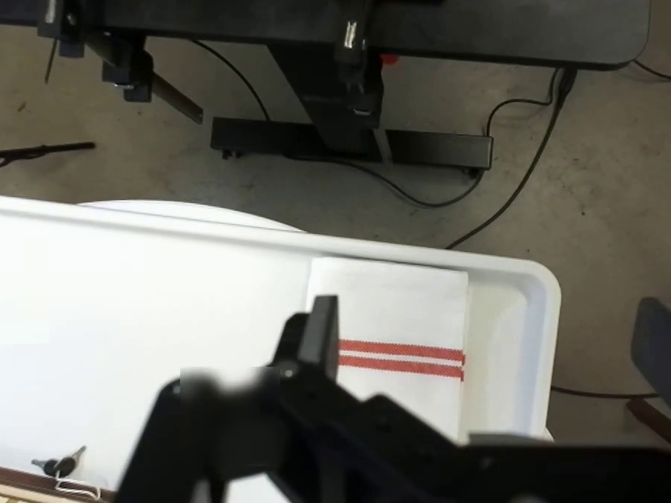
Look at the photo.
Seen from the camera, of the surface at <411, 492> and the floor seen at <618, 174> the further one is the floor seen at <618, 174>.
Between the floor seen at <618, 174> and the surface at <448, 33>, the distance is 100 cm.
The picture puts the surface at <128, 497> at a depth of 9 cm.
